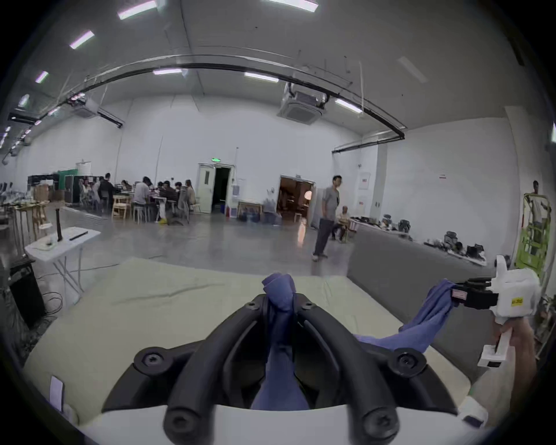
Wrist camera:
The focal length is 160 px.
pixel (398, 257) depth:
90.6cm
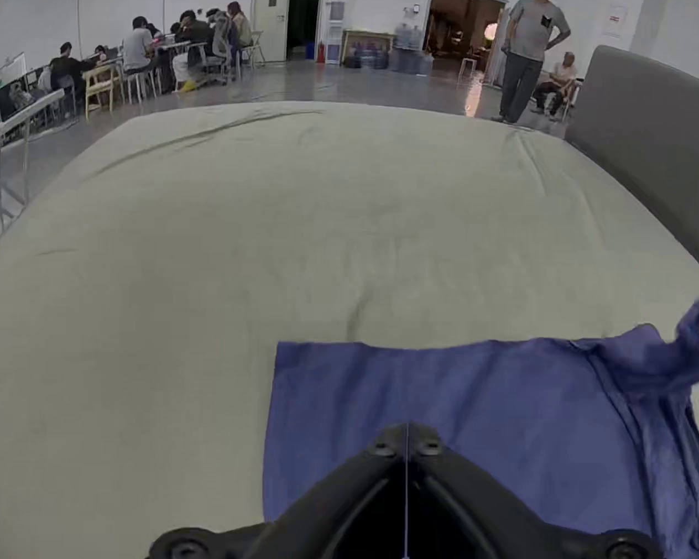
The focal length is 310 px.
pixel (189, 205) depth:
54.5cm
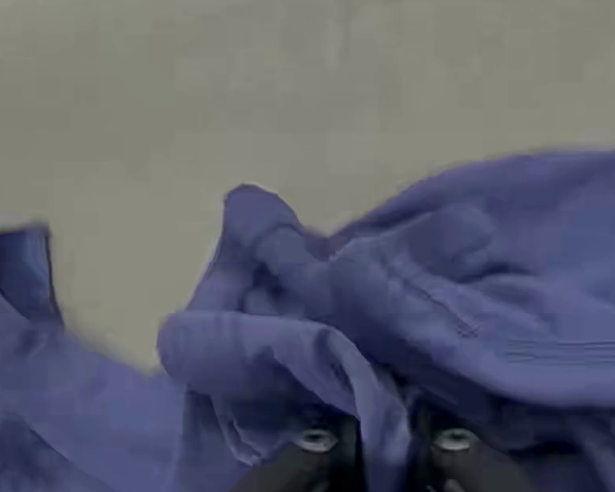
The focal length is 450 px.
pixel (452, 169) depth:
18.3cm
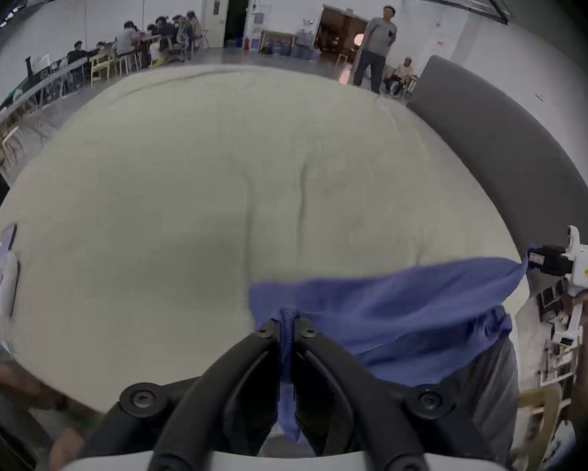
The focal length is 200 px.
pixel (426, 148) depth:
66.3cm
